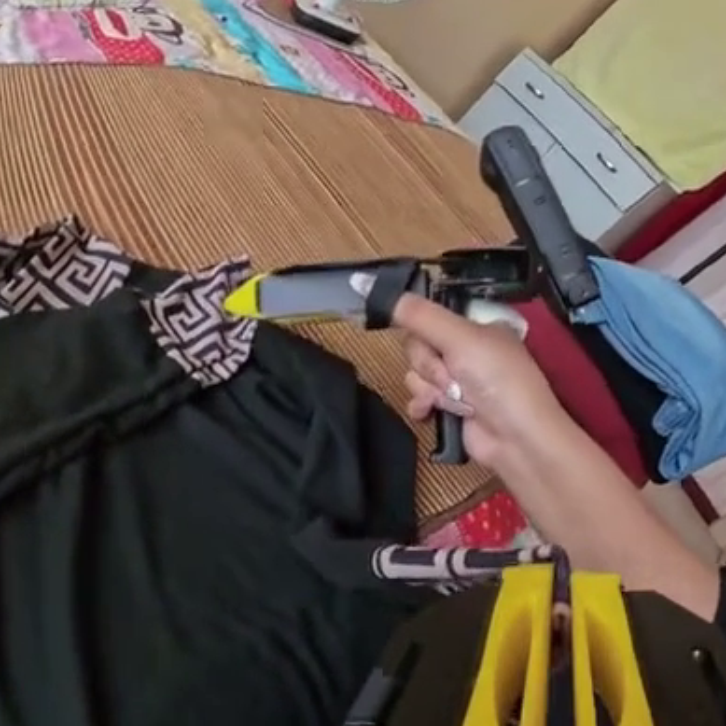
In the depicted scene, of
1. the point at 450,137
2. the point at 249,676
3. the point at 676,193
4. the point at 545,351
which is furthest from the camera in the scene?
the point at 676,193

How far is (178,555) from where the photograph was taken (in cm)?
37.7

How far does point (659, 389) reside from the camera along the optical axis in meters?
0.698

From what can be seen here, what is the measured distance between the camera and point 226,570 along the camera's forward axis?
1.267 feet

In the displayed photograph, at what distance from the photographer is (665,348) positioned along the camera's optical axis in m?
0.671

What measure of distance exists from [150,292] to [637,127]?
2567mm

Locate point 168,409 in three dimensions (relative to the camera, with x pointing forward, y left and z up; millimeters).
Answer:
(474, 171, -29)

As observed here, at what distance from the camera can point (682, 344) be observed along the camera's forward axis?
68.2 cm

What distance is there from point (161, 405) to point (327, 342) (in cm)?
23.4

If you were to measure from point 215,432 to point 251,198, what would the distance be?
1.483 feet

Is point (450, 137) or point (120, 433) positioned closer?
point (120, 433)

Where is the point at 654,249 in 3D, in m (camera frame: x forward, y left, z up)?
(2.680, -1.499, 0.728)

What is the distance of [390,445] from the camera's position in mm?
563

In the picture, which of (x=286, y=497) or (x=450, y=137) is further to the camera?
(x=450, y=137)

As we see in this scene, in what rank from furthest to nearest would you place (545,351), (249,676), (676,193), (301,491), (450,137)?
(676,193) > (450,137) > (545,351) > (301,491) > (249,676)

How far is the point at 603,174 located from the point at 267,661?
2566 mm

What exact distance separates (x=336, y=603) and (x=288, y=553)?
5.8 cm

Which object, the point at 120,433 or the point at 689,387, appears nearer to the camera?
the point at 120,433

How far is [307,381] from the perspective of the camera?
0.554 meters

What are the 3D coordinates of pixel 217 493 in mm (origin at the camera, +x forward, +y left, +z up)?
(432, 122, -96)

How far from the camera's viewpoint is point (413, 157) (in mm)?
1295

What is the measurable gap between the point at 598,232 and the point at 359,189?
1.739m

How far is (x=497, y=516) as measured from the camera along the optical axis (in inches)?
23.66
